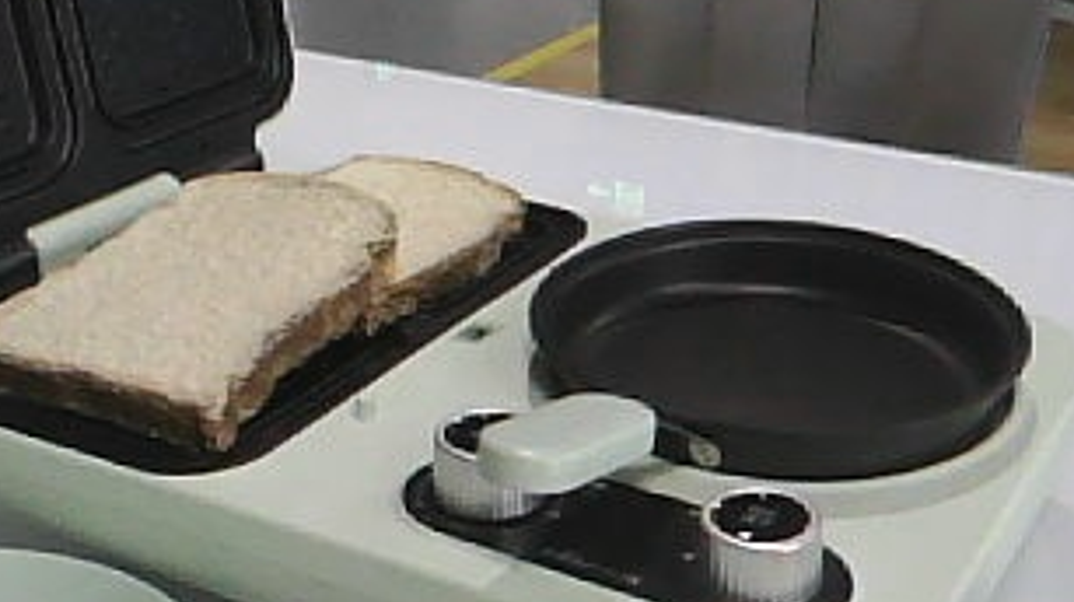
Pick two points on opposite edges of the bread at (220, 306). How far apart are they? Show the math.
Physical size ≈ 13.1 cm
Endpoints: (66, 405), (382, 204)
Apparent size = √((382 − 66)² + (405 − 204)²) = 375 px
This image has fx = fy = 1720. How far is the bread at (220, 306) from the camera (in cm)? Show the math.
Depth = focal length × physical size / apparent size = 1720 × 13.1 / 375 = 60.1 cm
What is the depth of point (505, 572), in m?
0.46
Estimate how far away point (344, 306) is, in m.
0.57
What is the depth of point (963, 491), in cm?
50.3
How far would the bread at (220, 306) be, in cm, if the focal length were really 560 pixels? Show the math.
Depth = focal length × physical size / apparent size = 560 × 13.1 / 375 = 19.6 cm
